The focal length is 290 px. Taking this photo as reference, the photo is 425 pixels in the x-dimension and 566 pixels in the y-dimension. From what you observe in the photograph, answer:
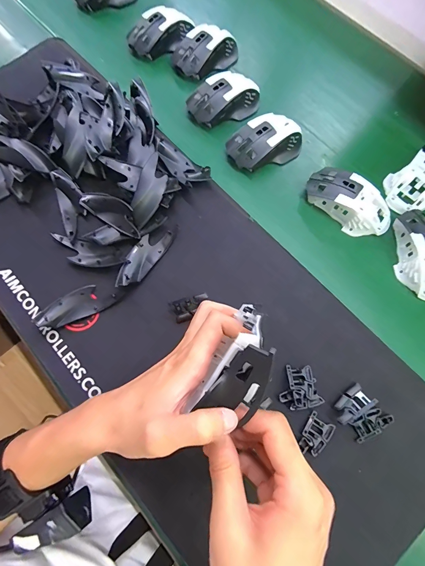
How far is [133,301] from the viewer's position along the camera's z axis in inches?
13.80

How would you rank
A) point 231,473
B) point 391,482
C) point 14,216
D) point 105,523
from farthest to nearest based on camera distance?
1. point 14,216
2. point 105,523
3. point 391,482
4. point 231,473

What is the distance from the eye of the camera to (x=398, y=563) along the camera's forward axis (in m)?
0.28

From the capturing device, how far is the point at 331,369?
32.1cm

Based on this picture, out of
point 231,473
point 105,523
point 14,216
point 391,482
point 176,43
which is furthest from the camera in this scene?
point 176,43

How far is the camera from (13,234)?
0.38m

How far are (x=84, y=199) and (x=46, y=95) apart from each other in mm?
202

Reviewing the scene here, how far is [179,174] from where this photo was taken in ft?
1.27

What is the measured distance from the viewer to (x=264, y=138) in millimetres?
389

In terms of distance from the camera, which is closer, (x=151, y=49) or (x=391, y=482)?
(x=391, y=482)

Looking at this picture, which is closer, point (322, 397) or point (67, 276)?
point (322, 397)

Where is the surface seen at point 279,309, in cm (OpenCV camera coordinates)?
(7.8, 3.1, 34.2)

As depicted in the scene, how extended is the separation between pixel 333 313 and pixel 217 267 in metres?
0.14

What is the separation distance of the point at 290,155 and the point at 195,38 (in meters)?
0.23

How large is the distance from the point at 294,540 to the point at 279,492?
2.3 cm

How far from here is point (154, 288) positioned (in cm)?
35.3

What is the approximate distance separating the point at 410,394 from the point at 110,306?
1.139 feet

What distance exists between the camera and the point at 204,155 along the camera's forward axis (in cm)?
43.9

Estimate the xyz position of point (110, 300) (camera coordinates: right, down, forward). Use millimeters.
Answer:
(-120, 21, 348)

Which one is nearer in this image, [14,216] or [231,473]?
[231,473]

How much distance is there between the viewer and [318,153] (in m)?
0.43

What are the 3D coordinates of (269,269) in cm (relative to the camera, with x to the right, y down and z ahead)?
(6.9, -1.6, 35.6)

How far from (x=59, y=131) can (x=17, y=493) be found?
40.5 centimetres
